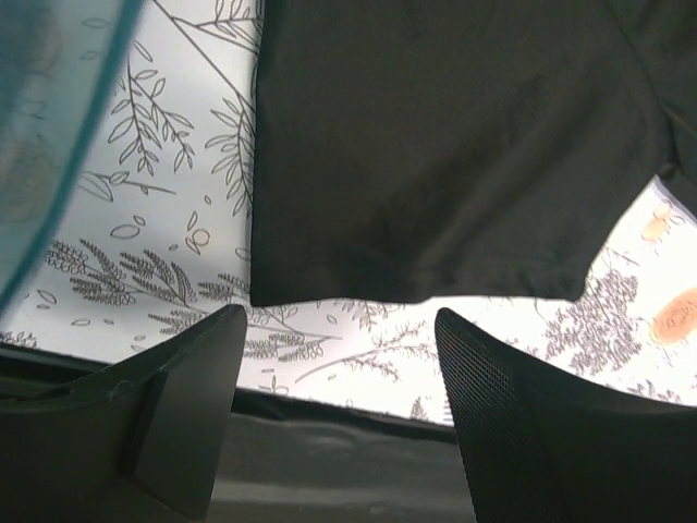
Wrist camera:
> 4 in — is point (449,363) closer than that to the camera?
no
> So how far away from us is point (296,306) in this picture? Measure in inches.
I'd estimate 6.7 in.
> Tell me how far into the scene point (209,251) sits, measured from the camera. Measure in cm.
Somewhere near 14.8 cm.
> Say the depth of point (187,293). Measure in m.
Maybe 0.154 m.
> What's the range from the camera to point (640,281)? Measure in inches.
8.4 in from the camera.
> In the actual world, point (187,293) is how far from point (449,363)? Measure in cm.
9.4 cm
